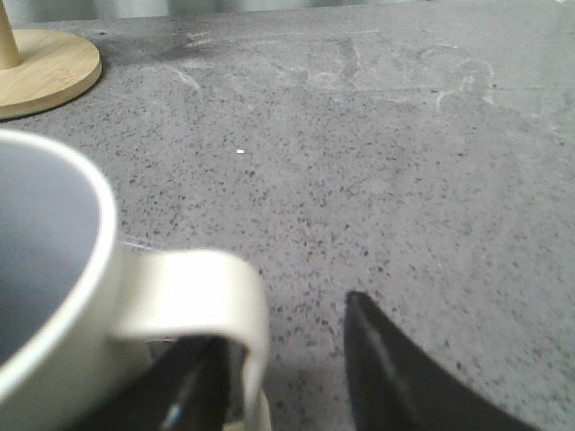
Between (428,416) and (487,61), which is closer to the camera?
(428,416)

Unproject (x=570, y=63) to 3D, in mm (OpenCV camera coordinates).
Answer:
(225, -121, 380)

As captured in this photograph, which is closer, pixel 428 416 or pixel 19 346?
pixel 428 416

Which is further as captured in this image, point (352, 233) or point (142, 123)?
point (142, 123)

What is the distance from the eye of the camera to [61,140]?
0.279m

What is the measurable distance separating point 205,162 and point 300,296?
0.108 metres

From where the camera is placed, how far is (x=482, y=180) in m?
0.257

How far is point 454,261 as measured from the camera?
0.690ft

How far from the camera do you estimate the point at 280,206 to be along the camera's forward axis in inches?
9.33

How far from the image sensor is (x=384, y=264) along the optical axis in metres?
0.208

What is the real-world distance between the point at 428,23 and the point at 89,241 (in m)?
0.427

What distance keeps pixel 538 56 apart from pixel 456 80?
0.305 ft

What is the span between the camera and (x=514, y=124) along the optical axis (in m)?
0.304

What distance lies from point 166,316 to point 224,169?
18.4 centimetres

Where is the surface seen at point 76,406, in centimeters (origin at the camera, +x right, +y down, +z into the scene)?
(-3.2, 2.9, 7.3)

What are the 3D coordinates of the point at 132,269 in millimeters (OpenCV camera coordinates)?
(-29, 10, 87)

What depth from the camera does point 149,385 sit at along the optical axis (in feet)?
0.252

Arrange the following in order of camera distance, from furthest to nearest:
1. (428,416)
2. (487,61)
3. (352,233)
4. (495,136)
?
(487,61), (495,136), (352,233), (428,416)

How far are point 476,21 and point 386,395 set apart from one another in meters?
0.462

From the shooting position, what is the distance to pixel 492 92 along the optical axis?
33.7 centimetres

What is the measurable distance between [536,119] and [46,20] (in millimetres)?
424

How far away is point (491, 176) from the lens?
0.853 feet

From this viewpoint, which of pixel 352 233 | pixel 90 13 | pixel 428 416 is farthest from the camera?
pixel 90 13
